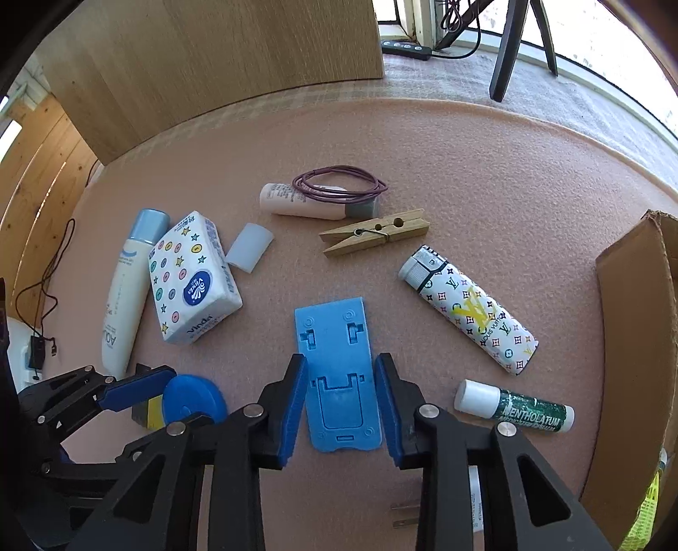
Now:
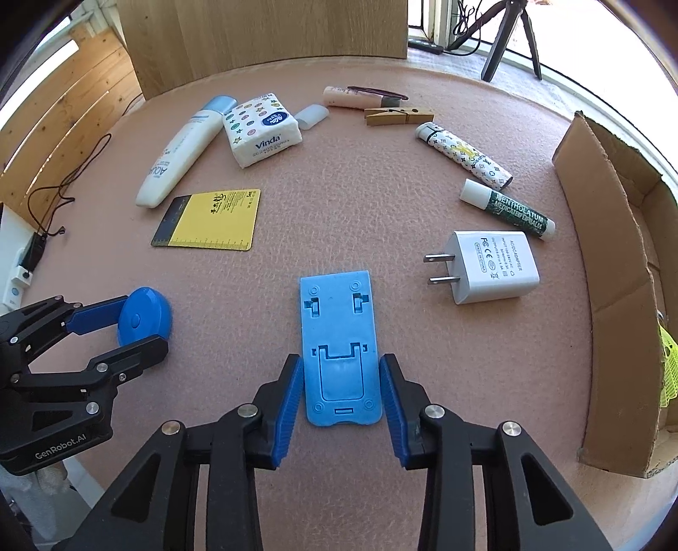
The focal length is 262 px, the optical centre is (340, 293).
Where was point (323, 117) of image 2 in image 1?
[267, 245]
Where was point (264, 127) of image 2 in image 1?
[186, 308]
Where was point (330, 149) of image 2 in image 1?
[280, 320]
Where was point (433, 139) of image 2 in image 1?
[426, 293]
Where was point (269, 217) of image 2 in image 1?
hidden
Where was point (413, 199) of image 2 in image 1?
hidden
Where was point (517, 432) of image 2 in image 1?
on the gripper
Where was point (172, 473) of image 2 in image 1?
on the gripper
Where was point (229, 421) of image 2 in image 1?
on the gripper
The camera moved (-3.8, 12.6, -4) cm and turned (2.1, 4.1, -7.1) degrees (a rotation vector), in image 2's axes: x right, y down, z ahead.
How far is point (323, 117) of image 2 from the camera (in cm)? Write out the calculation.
In image 1: (267, 245)
Lens distortion: too large to triangulate
Depth ≈ 19.3 cm
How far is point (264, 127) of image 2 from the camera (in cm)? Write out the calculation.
In image 1: (186, 308)
Lens distortion: too large to triangulate
Depth ≈ 16.1 cm
